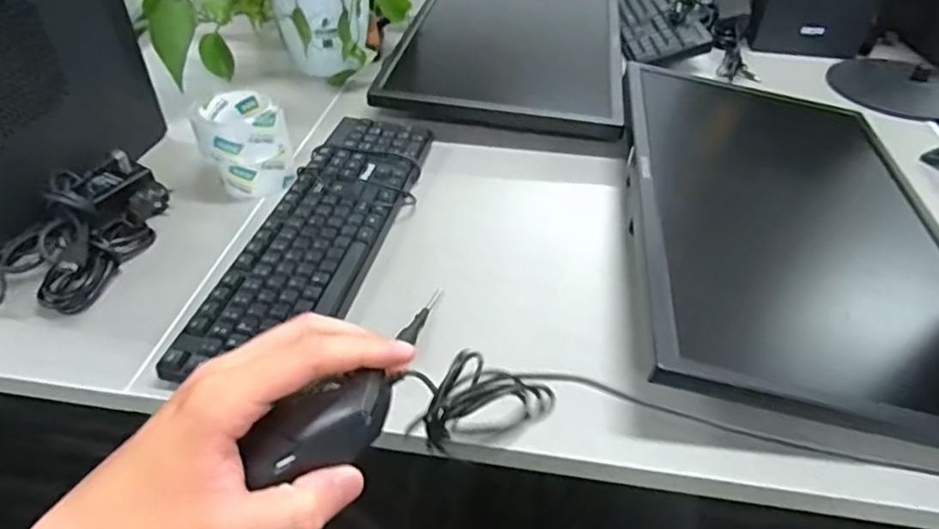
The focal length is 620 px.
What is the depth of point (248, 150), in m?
0.685
